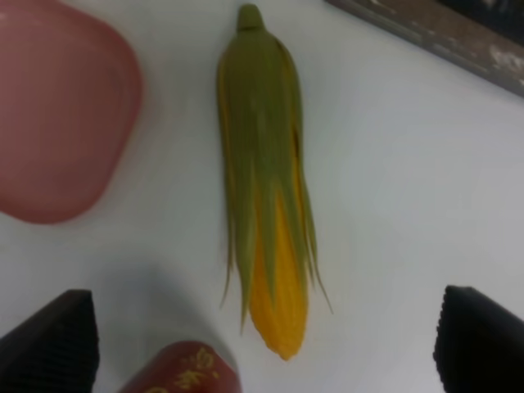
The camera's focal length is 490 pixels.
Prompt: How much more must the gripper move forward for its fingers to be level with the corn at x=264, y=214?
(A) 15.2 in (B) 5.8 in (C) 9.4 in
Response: (B)

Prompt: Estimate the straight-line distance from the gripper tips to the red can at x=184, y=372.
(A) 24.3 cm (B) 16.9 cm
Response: (B)

